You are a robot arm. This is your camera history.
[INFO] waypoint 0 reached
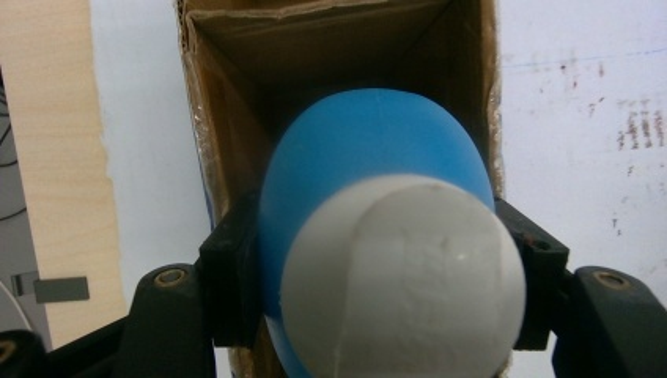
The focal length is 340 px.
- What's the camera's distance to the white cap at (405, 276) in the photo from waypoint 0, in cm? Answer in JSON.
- {"answer_cm": 5.4}
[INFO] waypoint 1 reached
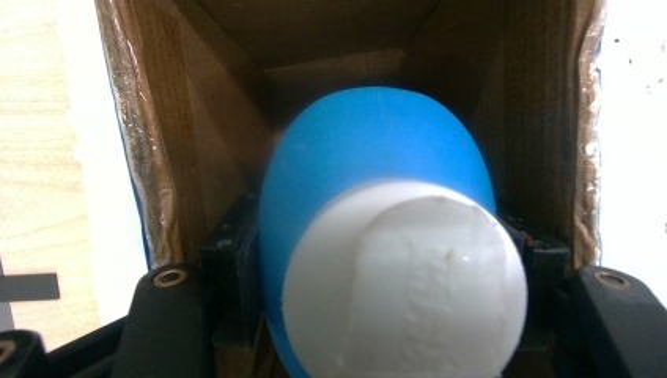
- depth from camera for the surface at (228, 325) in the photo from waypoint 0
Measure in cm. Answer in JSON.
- {"answer_cm": 7.2}
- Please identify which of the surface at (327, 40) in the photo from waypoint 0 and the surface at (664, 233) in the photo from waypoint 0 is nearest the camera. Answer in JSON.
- {"answer": "surface at (327, 40) in the photo from waypoint 0"}
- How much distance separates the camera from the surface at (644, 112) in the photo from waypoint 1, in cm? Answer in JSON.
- {"answer_cm": 22.9}
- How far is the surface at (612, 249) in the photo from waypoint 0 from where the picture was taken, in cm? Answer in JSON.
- {"answer_cm": 28.4}
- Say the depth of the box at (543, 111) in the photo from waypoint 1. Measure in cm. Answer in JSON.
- {"answer_cm": 7.9}
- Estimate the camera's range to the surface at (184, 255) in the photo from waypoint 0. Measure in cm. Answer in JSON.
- {"answer_cm": 26.6}
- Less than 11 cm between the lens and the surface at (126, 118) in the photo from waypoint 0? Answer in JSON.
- {"answer": false}
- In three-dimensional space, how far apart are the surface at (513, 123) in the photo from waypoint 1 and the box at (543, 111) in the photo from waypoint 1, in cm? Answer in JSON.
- {"answer_cm": 1.1}
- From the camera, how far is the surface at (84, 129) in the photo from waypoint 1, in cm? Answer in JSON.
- {"answer_cm": 22.3}
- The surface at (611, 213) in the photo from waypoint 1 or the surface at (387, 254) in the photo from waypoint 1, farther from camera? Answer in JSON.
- {"answer": "surface at (611, 213) in the photo from waypoint 1"}
